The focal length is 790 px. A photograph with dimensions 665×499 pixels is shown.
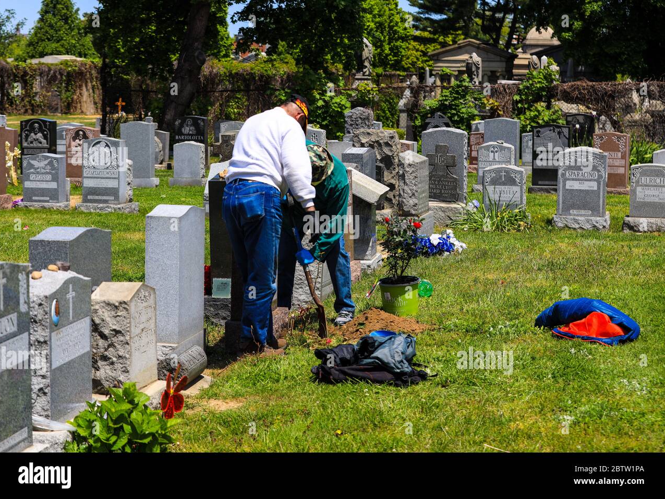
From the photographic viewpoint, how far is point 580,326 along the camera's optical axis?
6785 millimetres

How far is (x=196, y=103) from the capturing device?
95.9ft

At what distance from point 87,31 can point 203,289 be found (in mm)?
23176

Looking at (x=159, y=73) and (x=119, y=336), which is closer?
(x=119, y=336)

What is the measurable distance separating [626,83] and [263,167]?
79.3 ft

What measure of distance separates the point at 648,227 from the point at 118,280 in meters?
8.25

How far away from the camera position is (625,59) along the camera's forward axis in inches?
1334

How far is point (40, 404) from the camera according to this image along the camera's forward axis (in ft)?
15.2

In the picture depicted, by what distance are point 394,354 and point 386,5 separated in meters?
56.5

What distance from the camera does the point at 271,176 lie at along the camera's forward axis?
20.1ft

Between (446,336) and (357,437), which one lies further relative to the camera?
(446,336)

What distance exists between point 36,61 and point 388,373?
43294 mm

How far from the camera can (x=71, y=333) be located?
4.81 m

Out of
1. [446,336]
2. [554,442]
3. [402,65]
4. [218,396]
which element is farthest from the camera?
[402,65]

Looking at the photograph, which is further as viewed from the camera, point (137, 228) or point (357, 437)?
point (137, 228)

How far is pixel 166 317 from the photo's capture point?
5.94 meters

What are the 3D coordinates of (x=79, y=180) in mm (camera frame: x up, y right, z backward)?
(1542, -5644, -17663)

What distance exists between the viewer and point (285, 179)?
6.30m

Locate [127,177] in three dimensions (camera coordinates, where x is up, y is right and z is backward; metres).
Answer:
(1.33, -3.79, -14.61)

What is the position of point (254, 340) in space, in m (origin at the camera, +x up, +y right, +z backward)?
(-0.74, -0.63, -6.46)

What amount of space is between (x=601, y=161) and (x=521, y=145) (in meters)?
12.5

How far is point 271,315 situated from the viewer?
6.72 meters

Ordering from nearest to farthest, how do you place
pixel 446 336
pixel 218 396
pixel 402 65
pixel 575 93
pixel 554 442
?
pixel 554 442
pixel 218 396
pixel 446 336
pixel 575 93
pixel 402 65
